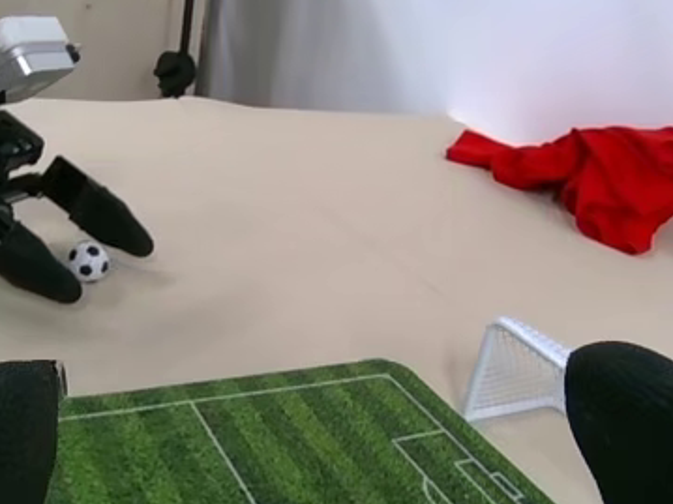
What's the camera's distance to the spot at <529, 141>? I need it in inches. About 36.2 in from the camera.
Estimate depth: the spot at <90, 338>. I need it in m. It's roughly 0.343 m from the lens.
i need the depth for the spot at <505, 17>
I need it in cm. I'd estimate 93.9 cm.
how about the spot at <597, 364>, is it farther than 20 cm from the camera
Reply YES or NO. NO.
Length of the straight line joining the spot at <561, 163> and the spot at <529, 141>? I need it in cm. Estimated: 19.5 cm.
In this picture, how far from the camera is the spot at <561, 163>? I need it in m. The depth is 0.731 m.
